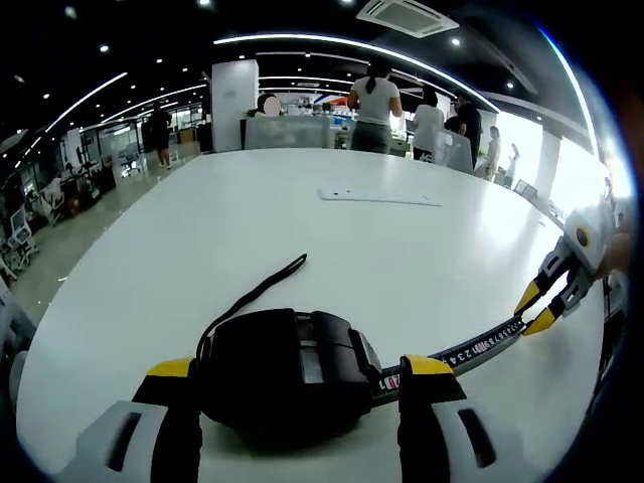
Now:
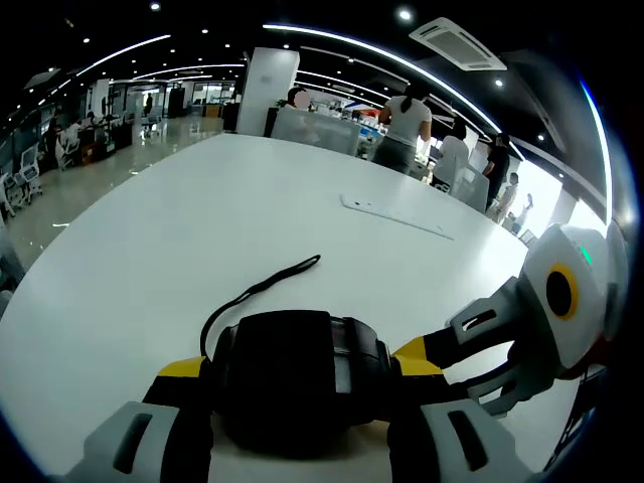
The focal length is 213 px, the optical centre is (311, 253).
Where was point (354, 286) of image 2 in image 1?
[346, 275]
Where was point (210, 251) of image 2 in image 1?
[201, 272]
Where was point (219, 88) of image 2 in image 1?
[188, 112]
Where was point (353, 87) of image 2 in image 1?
[317, 80]
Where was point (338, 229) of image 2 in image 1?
[323, 223]
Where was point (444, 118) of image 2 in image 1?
[412, 89]
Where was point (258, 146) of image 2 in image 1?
[235, 160]
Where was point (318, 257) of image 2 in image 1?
[305, 255]
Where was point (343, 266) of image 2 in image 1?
[332, 258]
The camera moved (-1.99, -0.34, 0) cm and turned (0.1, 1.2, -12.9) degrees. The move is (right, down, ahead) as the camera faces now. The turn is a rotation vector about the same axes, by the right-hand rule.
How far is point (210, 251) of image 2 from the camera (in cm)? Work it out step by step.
Same point in image 1: (201, 272)
Lens distortion: too large to triangulate
Depth ≈ 21.2 cm
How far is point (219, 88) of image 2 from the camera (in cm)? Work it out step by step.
Same point in image 1: (188, 112)
Lens distortion: too large to triangulate
Depth ≈ 379.0 cm
